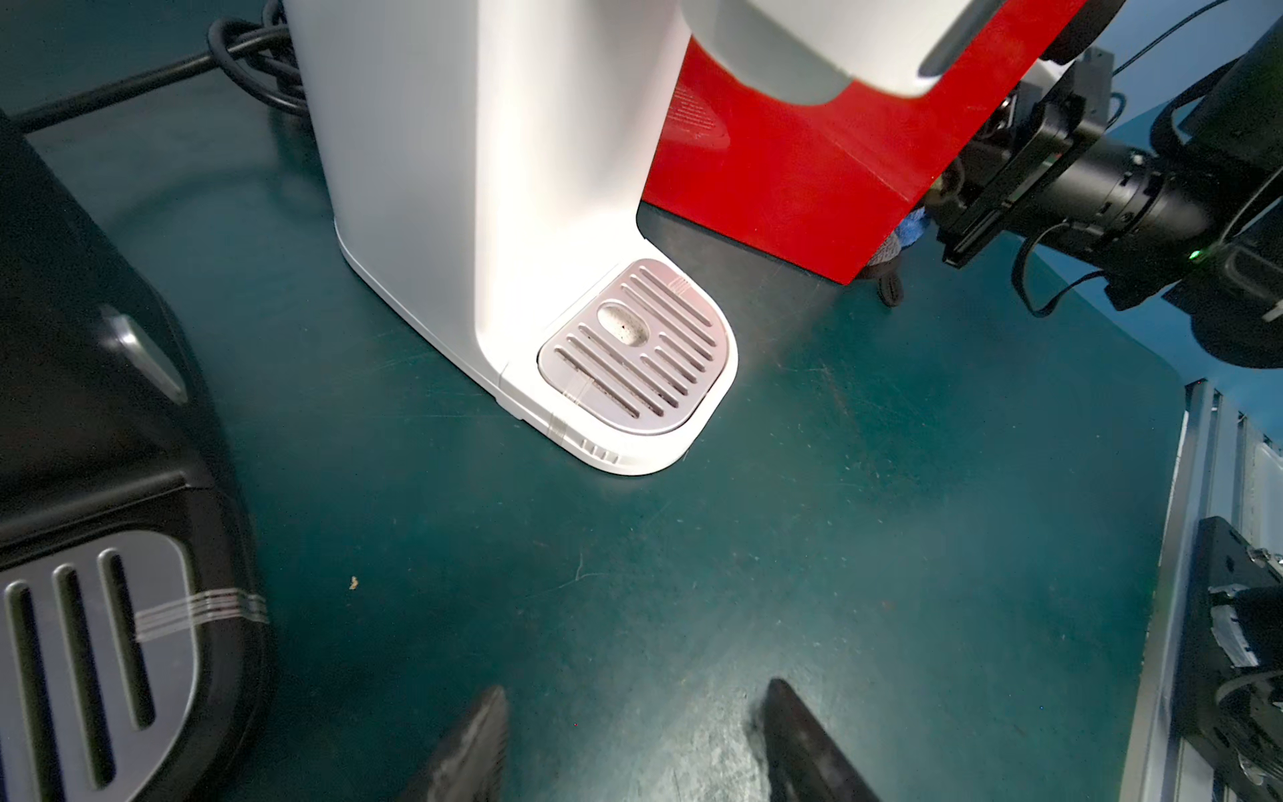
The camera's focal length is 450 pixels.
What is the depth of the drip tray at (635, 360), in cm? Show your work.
Real size ≈ 6.7 cm
Opposite edges: (591, 301), (693, 411)
Size in pixels = √((693 − 591)² + (411 − 301)²) = 150 px
Distance from the camera = focal length × real size / size in pixels = 450 × 6.7 / 150 = 20.1 cm
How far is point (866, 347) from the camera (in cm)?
28.6
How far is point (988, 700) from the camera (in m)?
0.209
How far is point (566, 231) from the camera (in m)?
0.175
